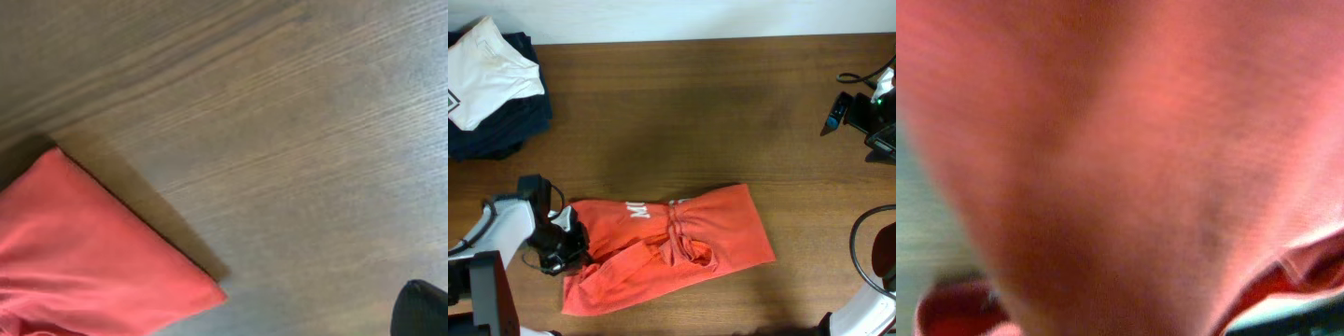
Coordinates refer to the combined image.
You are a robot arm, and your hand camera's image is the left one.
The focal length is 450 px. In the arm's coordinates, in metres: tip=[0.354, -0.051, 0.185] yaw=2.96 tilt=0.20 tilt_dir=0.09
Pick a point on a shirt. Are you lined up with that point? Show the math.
Shirt: at (50, 248)
Going straight down, the gripper lands at: (248, 45)
Offset right in the picture ≈ -0.135 m
Offset up in the picture ≈ -0.155 m
Picture right, in the arm's axes = (cos(yaw), sin(yaw)) = (cos(2.96), sin(2.96)) = (-0.984, 0.181)
Picture up, in the arm's axes = (-sin(yaw), cos(yaw)) = (-0.181, -0.984)
Move = offset right × picture right + offset up × picture up = -0.135 × (-0.984, 0.181) + (-0.155) × (-0.181, -0.984) = (0.161, 0.128) m
Target = tip + move = (0.354, -0.051) + (0.161, 0.128) = (0.515, 0.077) m
Distance to move = √(0.161² + 0.128²) = 0.206 m
Lined up (within 0.02 m)? 0.206 ≥ 0.02, so no
